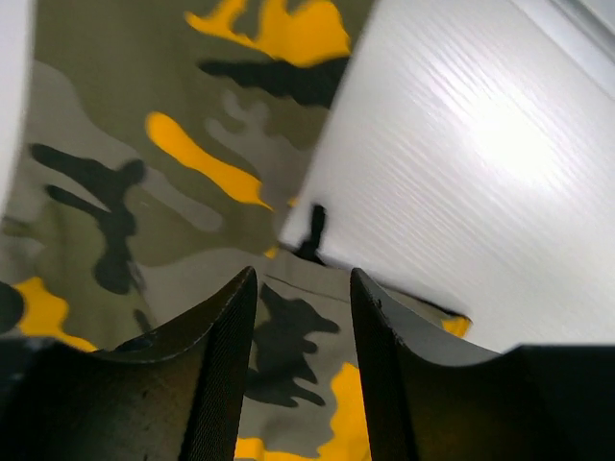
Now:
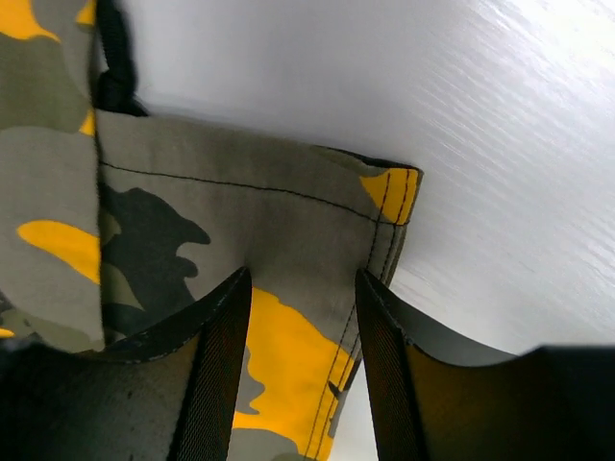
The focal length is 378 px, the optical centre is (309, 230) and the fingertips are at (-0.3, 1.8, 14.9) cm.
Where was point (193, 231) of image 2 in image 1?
[328, 326]
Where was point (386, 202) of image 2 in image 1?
[450, 330]
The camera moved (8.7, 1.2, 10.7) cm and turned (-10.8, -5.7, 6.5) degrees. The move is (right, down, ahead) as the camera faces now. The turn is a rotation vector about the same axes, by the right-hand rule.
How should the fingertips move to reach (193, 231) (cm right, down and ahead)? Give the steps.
Match in image 1: (328, 326)
Lens distortion: small
With the camera's turn undone = (328, 326) rotated by (10.8, 5.7, -6.5) degrees = (372, 249)
Shift in x = 372 - 193 = 179 px
Pixels from centre = 372 - 309 = 63 px
Depth = (focal length * move right - pixels from centre * move ahead) / shift = (378 * 8.7 - 63 * 10.7) / 179 = (3288.6 - 674.1) / 179 = 2614.5 / 179 = 14.6 cm
Right of the camera = (x - centre x) * depth / focal length = (193 - 309) * 14.6 / 378 = -4.5 cm
Down from the camera = (y - centre y) * depth / focal length = (231 - 230) * 14.6 / 378 = 0.0 cm
From the fingertips = (right, down, depth) - fingertips = (-4.5, 0.0, 14.6) - (-0.3, 1.8, 14.9) = (-4.2, -1.8, -0.3) cm
Between the fingers? maybe
